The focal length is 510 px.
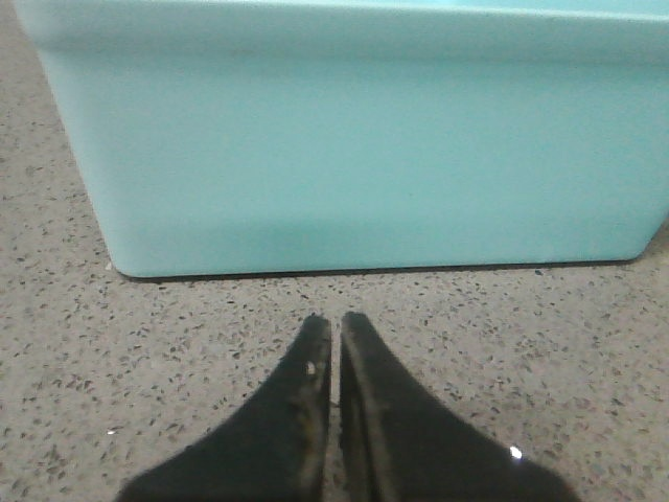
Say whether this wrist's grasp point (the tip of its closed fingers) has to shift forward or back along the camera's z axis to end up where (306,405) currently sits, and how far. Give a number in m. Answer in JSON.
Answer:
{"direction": "back", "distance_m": 0.042}

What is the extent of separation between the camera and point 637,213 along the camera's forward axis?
0.685 feet

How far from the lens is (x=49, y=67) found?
0.450 ft

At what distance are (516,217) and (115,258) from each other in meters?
0.149

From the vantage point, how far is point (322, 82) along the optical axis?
0.492 feet

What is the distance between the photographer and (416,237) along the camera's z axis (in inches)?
7.78

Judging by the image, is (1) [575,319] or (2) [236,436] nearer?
(2) [236,436]

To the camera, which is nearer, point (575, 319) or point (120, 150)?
point (120, 150)

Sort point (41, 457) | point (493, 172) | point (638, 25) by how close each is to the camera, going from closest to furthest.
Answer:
point (41, 457), point (638, 25), point (493, 172)

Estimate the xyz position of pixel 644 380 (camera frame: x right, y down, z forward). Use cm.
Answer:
(10.5, 5.1, 17.7)

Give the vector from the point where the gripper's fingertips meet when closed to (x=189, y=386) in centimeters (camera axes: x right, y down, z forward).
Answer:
(-4.4, 1.4, 4.1)

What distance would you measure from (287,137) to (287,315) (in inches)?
2.55

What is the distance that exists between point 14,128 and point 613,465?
1.016 feet

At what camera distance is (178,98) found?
14.6cm

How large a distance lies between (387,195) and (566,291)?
9.0 cm

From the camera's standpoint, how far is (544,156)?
0.595ft

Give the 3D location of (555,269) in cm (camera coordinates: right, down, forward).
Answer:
(9.5, 1.7, 22.3)

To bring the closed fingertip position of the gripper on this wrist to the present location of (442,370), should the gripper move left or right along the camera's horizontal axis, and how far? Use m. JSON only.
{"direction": "right", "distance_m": 0.036}

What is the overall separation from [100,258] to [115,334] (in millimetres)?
42

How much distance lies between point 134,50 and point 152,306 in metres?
0.088

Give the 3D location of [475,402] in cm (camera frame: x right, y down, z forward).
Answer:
(4.4, 5.4, 16.3)

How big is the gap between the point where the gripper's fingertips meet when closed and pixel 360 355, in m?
0.028

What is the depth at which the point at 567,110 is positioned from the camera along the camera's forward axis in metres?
0.171

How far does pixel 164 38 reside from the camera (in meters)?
0.135

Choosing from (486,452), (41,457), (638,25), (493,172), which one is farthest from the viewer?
(493,172)

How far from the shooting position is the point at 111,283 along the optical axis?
0.621 ft

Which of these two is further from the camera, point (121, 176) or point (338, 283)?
point (338, 283)
